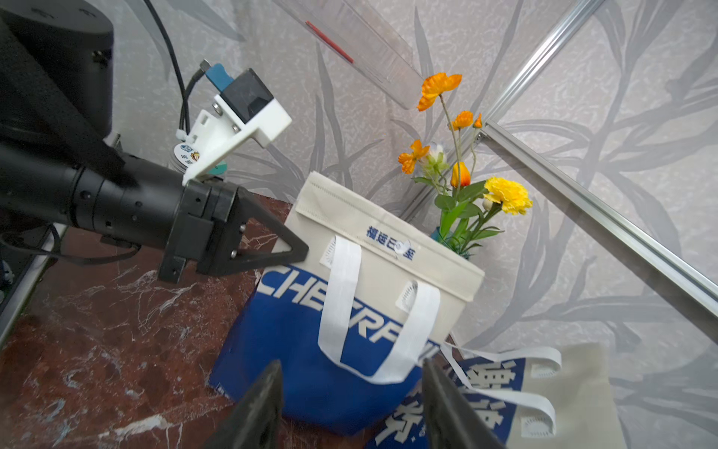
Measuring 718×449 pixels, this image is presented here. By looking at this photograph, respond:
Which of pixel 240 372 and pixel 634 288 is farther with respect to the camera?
pixel 634 288

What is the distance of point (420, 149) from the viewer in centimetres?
55.3

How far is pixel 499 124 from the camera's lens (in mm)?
665

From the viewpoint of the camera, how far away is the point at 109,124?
0.16 metres

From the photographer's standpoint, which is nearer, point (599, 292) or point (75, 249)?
point (75, 249)

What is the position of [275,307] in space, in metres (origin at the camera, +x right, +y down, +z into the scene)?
(-0.071, 0.071, 0.238)

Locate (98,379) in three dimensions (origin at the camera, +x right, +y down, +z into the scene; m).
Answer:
(-0.244, 0.138, 0.244)

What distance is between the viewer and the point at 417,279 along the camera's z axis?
0.24 metres

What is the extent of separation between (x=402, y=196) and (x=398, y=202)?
0.074 ft

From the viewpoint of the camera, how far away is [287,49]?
1.501 feet

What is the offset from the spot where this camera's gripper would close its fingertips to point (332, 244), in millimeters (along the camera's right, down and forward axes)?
(-18, -35, 137)

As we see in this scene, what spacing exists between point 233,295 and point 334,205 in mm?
250

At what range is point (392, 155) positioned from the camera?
0.68m

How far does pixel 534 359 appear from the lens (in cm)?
29.4

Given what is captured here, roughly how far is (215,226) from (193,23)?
394mm

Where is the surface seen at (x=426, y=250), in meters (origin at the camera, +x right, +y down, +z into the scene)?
(0.069, 0.020, 0.231)

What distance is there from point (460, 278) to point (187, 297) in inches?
13.42

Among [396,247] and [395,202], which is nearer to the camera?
[396,247]

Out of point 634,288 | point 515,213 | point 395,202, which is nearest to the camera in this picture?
point 515,213

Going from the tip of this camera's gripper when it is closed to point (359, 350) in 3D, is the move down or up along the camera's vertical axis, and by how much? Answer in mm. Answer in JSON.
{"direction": "down", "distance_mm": 64}

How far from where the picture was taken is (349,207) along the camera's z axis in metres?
0.22

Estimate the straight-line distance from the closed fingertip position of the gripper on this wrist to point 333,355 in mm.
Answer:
169

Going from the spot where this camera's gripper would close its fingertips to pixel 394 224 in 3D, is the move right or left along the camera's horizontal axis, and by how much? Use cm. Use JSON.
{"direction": "right", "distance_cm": 3.8}

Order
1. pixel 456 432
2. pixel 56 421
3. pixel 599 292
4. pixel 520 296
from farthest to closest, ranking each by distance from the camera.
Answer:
1. pixel 520 296
2. pixel 599 292
3. pixel 56 421
4. pixel 456 432

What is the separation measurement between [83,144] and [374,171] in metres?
0.61

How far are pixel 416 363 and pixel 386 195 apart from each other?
1.855 feet

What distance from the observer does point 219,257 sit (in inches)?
7.61
